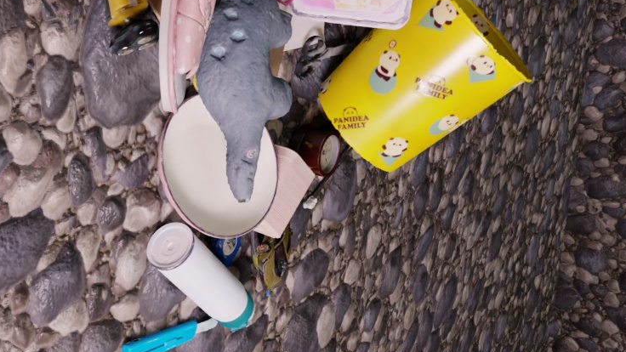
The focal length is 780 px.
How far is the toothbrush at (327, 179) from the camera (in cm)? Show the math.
Edges: (353, 156), (305, 209)
Actual size parallel to the image plane ≈ 12.4 cm
Apparent size = √((353 - 305)² + (209 - 156)²) = 72 px
Depth = focal length × actual size / apparent size = 780 × 12.4 / 72 = 134.3 cm
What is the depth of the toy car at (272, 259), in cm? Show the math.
Edges: (287, 226), (269, 291)
Actual size parallel to the image plane ≈ 10.3 cm
Apparent size = √((287 - 269)² + (291 - 226)²) = 67 px
Depth = focal length × actual size / apparent size = 780 × 10.3 / 67 = 119.9 cm
